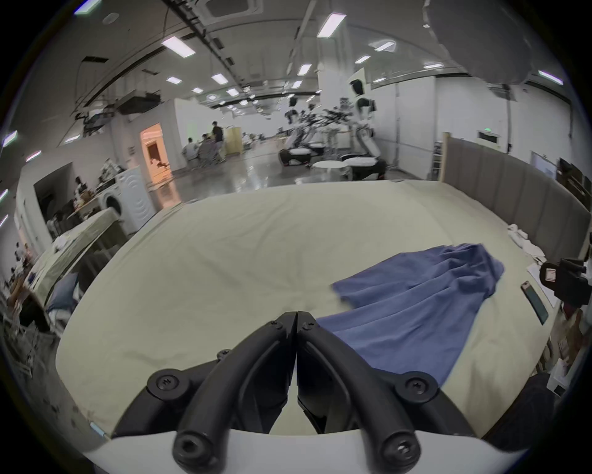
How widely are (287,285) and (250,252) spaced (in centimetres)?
16.8

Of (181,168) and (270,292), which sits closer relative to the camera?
(270,292)

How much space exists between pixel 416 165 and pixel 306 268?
319.3 centimetres

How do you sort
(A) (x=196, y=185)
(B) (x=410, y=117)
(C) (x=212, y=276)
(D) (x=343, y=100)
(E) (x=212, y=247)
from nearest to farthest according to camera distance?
(C) (x=212, y=276) → (E) (x=212, y=247) → (B) (x=410, y=117) → (A) (x=196, y=185) → (D) (x=343, y=100)

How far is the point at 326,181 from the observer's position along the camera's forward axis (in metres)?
1.477

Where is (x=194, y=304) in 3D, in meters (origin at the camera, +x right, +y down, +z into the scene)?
(-0.228, 0.149, 0.332)

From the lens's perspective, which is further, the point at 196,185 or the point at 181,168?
the point at 181,168

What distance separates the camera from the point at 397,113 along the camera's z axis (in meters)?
2.423

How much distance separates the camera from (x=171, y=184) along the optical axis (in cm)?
444.5

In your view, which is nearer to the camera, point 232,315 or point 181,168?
point 232,315

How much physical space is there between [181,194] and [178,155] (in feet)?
12.127

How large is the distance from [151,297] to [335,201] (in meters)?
0.737

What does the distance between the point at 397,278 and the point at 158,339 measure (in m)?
0.535

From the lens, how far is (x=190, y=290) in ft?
1.196

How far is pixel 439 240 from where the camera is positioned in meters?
0.437

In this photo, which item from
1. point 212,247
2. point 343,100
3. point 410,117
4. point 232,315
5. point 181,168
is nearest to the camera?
point 232,315

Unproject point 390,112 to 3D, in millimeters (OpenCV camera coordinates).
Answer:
(1903, -2530, 2595)

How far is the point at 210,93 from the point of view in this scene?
203.26 inches

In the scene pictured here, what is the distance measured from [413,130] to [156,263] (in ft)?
11.777

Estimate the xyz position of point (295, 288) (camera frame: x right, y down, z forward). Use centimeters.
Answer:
(-0.2, 10.6, 35.8)

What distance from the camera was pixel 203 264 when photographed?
0.446 metres

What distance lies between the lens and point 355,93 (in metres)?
1.883

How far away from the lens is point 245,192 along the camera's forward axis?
94.6 cm
